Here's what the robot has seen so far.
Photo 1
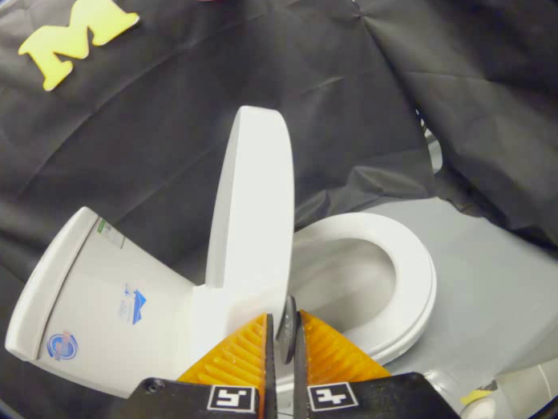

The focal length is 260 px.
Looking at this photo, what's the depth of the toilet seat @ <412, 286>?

32.8 centimeters.

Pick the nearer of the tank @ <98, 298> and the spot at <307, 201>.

The tank @ <98, 298>.

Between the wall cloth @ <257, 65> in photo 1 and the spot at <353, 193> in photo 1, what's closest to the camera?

The wall cloth @ <257, 65> in photo 1.

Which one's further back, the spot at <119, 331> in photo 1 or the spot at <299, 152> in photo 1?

The spot at <299, 152> in photo 1.

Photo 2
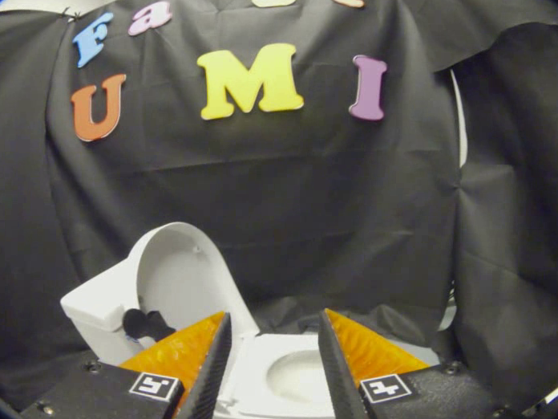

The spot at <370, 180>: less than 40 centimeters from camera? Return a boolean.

False

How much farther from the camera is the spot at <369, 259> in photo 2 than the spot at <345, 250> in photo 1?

63.5 centimeters.

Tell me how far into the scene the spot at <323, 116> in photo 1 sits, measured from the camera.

92.5 centimeters.

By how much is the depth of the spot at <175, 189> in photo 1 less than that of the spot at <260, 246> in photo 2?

16.7 centimeters.

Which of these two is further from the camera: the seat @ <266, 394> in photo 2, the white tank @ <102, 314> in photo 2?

The seat.

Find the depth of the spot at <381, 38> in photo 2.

79.8 centimeters.

